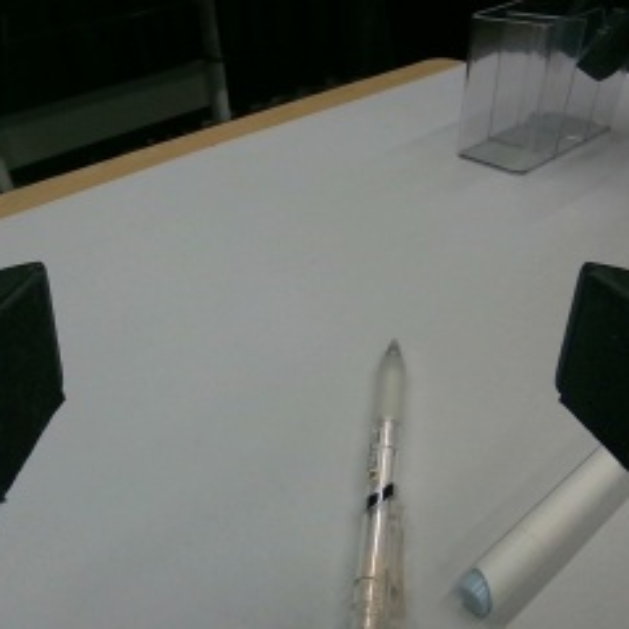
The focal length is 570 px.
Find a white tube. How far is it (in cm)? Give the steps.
Pixel: (543, 533)
Endpoints: (524, 517), (568, 561)
Span in the image = √((568 - 524)² + (561 - 517)²) = 62 px
Physical span ≈ 1.9 cm
Distance from the camera = focal length · physical span / span in the image = 570 · 1.9 / 62 = 17.5 cm
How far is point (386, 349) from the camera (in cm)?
28.0
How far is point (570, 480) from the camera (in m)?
0.207
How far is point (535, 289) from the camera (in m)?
0.306
